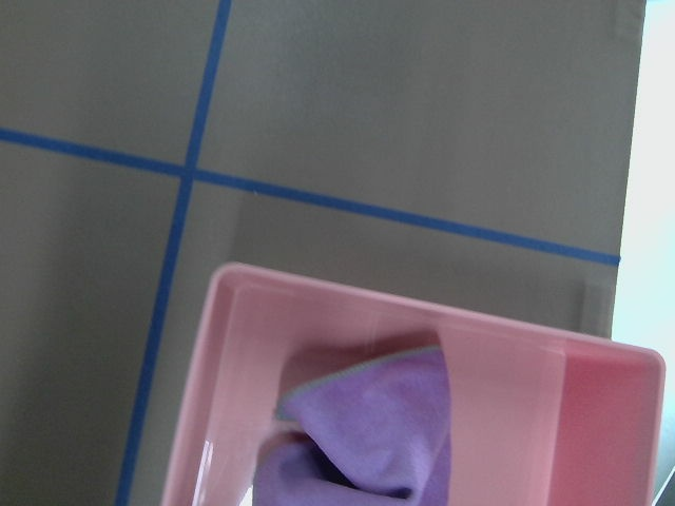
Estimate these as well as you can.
Depth estimate for pixel column 252, row 158, please. Answer: 41.8cm
What depth would a depth sensor at the camera report for pixel column 246, row 280? Answer: 39.6cm
Can you estimate how far pixel column 510, row 390 is from pixel column 252, row 158? Answer: 30.6cm
Tell me the distance from the viewpoint to pixel column 334, row 430. Answer: 35.1cm
Taking depth into account, what's the distance between pixel column 627, row 128 and pixel column 334, row 430? Answer: 39.9cm
If I'm looking through this camera, how far away is pixel column 510, row 390? Answer: 43.5cm
Which sits closer to the camera, pixel column 608, row 365 or pixel column 627, row 128, in this frame? Answer: Pixel column 608, row 365
If you measured straight from pixel column 246, row 280 to pixel column 451, row 153 with a ruler, what would you get? Answer: 21.8cm
